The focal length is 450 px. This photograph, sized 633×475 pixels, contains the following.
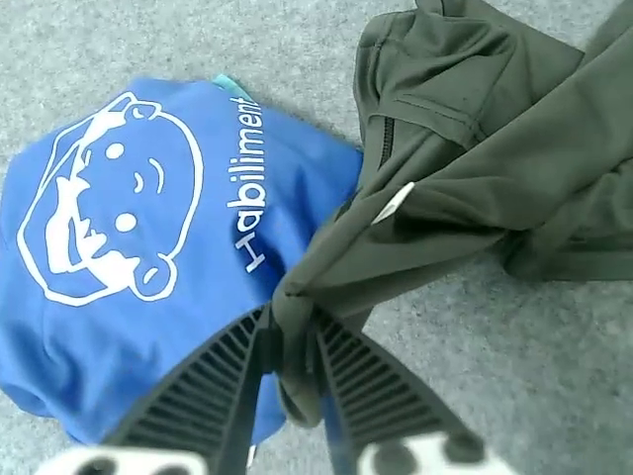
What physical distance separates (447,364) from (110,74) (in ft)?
1.096

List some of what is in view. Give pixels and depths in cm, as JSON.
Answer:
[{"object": "olive shirt", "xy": [495, 149], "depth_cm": 19.9}, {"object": "blue printed shirt", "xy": [129, 247], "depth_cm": 24.5}]

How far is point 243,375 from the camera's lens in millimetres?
99

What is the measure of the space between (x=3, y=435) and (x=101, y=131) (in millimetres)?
228

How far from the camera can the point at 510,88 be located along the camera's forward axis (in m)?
0.233

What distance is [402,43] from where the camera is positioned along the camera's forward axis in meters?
0.280

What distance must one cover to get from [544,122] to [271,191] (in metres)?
0.134

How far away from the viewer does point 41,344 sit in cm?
25.1

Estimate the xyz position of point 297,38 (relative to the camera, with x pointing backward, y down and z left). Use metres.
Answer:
(-0.328, -0.147, 0.013)

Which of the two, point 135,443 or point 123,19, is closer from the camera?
point 135,443

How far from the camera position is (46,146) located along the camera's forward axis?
28.7 cm

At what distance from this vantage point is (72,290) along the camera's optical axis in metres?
0.251

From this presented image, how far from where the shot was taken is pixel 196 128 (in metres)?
0.253

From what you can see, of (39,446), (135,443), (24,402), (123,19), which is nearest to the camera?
(135,443)

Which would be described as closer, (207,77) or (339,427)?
(339,427)

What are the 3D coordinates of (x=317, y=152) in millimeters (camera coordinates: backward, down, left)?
(-257, -49, -2)

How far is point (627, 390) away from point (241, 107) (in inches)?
10.31

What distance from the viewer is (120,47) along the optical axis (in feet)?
1.205
